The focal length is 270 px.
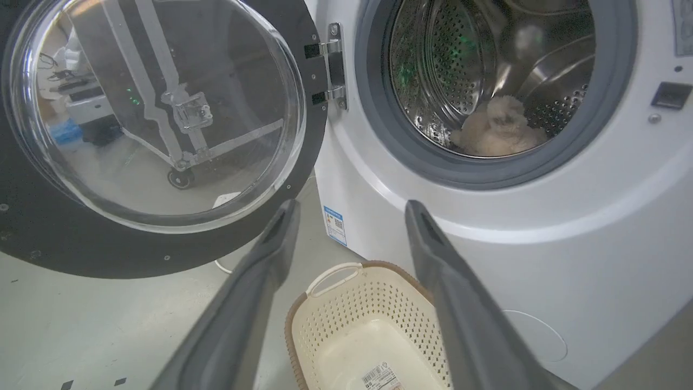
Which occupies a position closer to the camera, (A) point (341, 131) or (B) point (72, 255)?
(B) point (72, 255)

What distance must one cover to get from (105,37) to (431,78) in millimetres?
683

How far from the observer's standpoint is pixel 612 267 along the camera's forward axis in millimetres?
293

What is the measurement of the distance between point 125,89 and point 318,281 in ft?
1.27

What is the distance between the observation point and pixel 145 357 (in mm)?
553

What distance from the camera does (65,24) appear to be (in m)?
0.25

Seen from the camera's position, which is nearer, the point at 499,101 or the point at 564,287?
the point at 564,287

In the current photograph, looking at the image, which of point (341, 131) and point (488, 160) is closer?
point (488, 160)

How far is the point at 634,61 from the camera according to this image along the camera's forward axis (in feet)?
0.73

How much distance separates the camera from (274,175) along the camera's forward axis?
1.449ft

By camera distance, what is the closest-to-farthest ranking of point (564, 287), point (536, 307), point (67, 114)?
1. point (67, 114)
2. point (564, 287)
3. point (536, 307)

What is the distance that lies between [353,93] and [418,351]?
0.50 meters

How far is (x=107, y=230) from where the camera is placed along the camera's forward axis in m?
0.31

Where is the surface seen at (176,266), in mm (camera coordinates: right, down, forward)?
(-240, 104, 370)

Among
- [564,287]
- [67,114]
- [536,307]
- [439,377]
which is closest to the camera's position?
[67,114]

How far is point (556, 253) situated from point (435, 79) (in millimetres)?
545

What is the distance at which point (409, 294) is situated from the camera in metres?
0.48

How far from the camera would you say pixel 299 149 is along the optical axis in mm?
456

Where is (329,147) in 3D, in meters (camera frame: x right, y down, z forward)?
(-0.034, -0.097, 0.562)

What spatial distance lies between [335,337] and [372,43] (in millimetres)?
547

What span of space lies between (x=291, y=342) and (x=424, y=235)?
39.2cm

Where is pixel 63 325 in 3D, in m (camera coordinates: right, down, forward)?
(-0.715, 0.335, 0.624)

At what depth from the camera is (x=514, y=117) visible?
438mm
